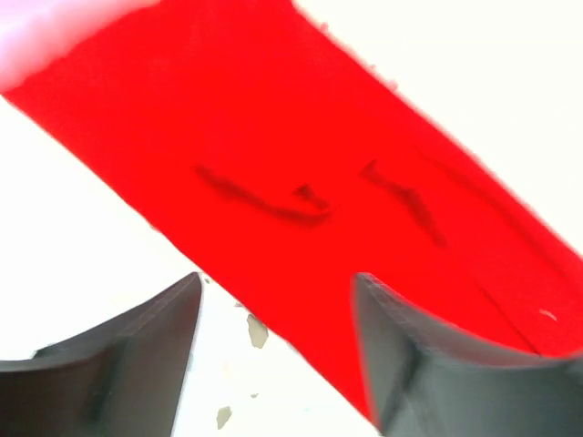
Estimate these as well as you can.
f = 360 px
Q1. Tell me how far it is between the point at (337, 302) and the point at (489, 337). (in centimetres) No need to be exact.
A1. 13 centimetres

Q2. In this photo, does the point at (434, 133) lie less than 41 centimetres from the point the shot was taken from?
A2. Yes

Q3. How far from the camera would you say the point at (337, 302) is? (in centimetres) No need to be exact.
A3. 26 centimetres

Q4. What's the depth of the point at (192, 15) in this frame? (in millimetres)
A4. 301 millimetres

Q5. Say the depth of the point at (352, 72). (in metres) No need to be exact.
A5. 0.32 metres

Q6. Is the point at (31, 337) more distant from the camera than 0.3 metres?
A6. No

